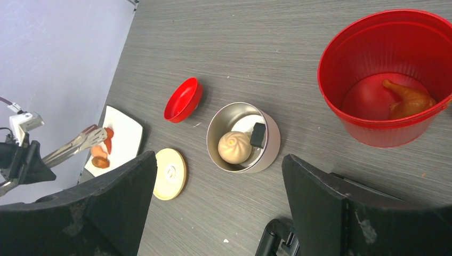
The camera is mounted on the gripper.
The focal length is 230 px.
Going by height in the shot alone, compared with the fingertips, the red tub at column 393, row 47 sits higher.
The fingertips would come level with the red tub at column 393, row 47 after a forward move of 149 mm.
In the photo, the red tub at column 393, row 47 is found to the right of the gripper.
